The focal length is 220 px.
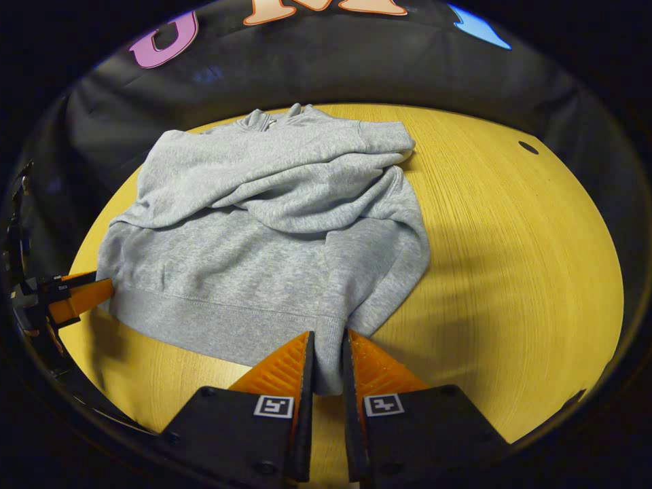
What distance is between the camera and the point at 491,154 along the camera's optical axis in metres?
0.254

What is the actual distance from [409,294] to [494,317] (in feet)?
0.261

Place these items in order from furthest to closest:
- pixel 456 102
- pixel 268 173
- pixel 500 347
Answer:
1. pixel 456 102
2. pixel 268 173
3. pixel 500 347

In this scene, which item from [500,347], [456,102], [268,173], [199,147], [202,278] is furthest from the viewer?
[456,102]

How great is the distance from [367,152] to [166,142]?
29.2 centimetres

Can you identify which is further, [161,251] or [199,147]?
[199,147]

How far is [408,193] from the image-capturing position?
0.203 meters

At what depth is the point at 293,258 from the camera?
18.3 cm

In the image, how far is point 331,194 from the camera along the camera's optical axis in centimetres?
18.4

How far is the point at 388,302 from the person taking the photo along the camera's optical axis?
0.149 meters

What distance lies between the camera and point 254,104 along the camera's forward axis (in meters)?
0.435

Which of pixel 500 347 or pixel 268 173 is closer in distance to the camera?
pixel 500 347

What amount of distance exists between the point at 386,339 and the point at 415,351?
25 millimetres

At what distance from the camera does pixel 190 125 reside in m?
0.468

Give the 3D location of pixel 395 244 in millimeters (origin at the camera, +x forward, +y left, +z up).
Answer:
(175, -58, 0)

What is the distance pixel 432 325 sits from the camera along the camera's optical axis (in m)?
0.136

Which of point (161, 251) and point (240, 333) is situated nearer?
point (240, 333)

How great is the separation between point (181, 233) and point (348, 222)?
184 millimetres

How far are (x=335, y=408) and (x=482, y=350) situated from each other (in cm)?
11.9

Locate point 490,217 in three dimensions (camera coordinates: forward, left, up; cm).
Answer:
(18.4, -17.6, 3.4)

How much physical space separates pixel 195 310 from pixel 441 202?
26.5cm

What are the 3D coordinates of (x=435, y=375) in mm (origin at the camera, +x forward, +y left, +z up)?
(113, -76, -104)

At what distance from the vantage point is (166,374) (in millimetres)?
127
